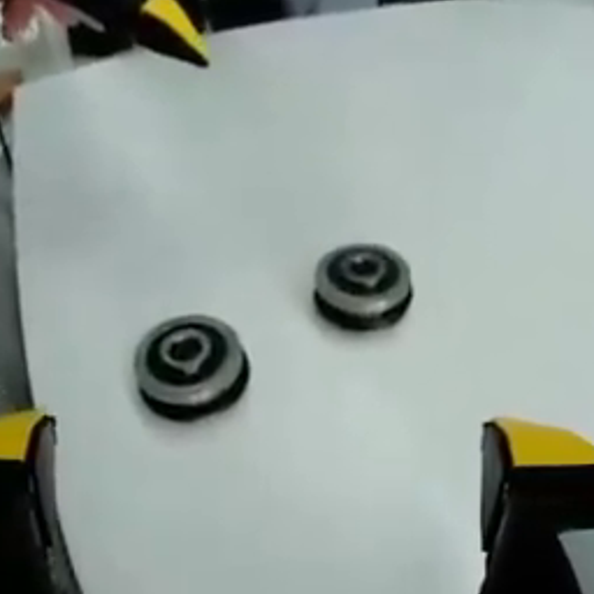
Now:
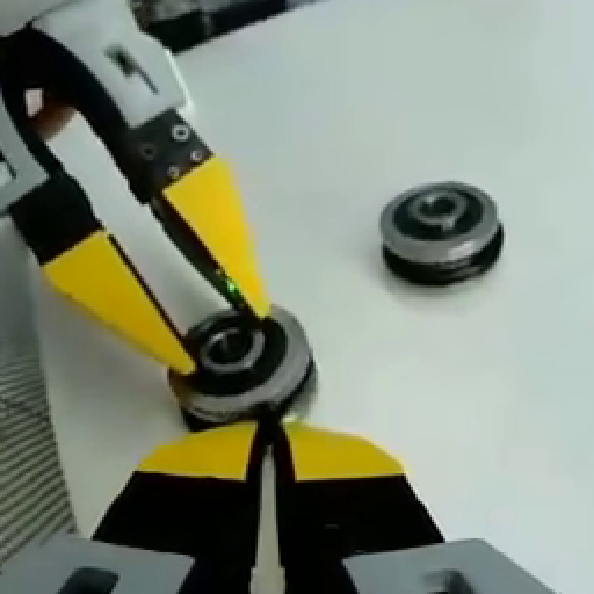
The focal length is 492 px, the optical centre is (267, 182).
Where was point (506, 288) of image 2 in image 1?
[407, 342]
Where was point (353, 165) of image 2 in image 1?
[308, 206]
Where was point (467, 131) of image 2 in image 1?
[412, 193]
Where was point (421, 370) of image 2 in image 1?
[325, 394]
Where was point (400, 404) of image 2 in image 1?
[304, 417]
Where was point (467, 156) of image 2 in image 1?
[405, 219]
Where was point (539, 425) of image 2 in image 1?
[404, 454]
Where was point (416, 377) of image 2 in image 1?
[320, 398]
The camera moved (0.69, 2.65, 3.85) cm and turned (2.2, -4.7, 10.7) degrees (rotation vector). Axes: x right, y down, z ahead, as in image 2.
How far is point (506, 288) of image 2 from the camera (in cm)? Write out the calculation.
Match in image 1: (407, 342)
Lens distortion: too large to triangulate
Estimated depth ≈ 14.6 cm
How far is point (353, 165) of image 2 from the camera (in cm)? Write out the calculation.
Match in image 1: (308, 206)
Lens distortion: small
Without the rotation = (308, 206) rotated by (-2.2, 4.7, -10.7) degrees = (355, 213)
Shift in y = 213 − 165 = 48 px
Pixels from centre = 213 − 182 = 31 px
Depth = (focal length × move down − pixels from centre × move ahead) ÷ shift = (492 × 2.65 − 31 × 3.85) ÷ 48 = (1303.8 − 119.35) ÷ 48 = 1184.45 ÷ 48 = 24.7 cm
